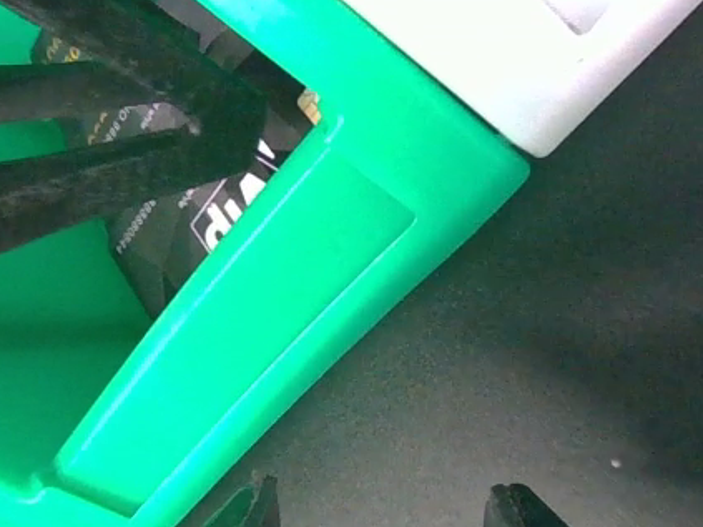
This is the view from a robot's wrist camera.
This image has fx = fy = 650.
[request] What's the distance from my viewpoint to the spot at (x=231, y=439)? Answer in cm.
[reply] about 12.1 centimetres
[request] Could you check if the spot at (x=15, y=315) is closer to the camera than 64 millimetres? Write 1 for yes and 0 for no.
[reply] 0
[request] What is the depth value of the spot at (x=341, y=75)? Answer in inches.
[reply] about 3.4 inches
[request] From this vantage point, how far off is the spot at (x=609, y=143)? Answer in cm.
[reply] about 11.4 centimetres
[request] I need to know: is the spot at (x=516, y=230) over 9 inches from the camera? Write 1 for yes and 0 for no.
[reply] 0
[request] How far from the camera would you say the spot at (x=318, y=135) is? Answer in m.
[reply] about 0.092 metres
